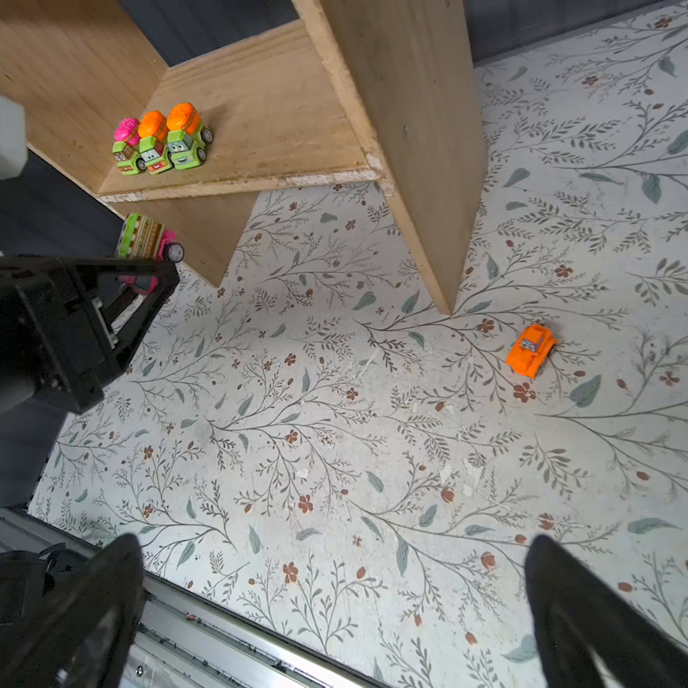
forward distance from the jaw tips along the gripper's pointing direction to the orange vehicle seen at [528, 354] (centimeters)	24.6
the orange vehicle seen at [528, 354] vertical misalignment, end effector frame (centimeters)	down: 8.8
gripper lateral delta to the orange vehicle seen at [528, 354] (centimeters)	right: 18.2
